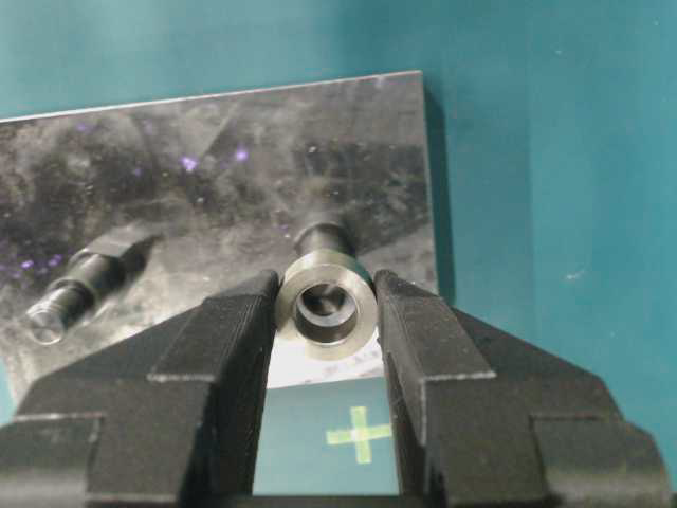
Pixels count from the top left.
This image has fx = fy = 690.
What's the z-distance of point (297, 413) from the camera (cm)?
around 26.5 cm

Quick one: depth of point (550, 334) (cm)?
around 25.6 cm

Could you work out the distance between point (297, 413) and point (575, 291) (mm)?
around 114 mm

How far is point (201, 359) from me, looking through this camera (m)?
around 0.099 m

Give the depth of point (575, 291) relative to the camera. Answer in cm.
around 25.1 cm

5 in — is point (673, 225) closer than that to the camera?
no

